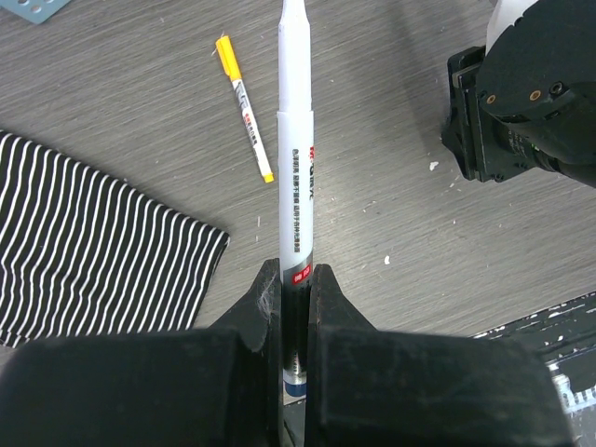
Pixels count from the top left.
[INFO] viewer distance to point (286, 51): 3.5 inches
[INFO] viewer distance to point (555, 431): 1.3 inches
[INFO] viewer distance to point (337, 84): 13.9 inches
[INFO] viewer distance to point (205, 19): 13.4 inches
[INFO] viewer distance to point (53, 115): 13.7 inches
